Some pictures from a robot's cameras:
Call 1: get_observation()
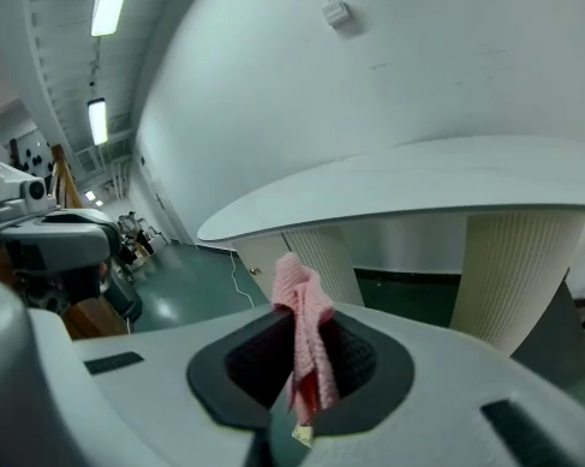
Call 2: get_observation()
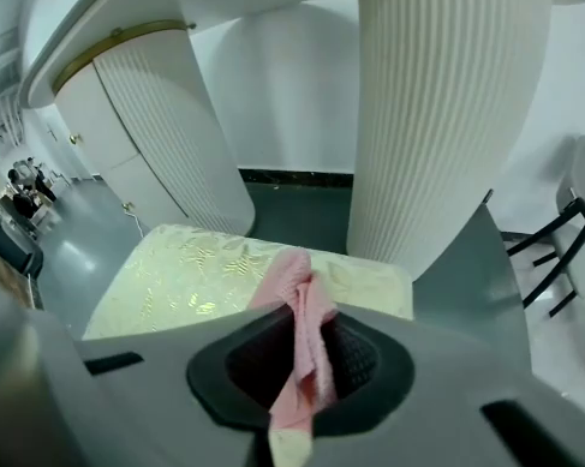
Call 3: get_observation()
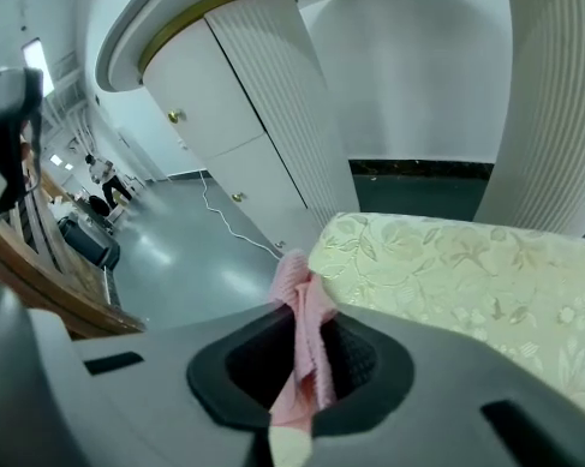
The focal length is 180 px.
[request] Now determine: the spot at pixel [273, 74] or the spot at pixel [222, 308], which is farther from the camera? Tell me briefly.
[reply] The spot at pixel [222, 308] is deeper.
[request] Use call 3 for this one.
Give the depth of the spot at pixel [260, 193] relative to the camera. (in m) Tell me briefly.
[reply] Approximately 0.420 m.
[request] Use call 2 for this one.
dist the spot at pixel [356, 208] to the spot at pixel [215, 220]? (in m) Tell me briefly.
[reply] Around 0.439 m, point to point.
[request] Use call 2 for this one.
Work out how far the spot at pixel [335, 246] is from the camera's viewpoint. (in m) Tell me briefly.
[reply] It's roughly 0.680 m from the lens.
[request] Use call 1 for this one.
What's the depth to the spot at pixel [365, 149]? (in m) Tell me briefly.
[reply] I'd say 0.688 m.
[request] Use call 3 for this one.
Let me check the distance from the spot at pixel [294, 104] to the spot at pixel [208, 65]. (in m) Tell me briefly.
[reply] Around 0.169 m, point to point.
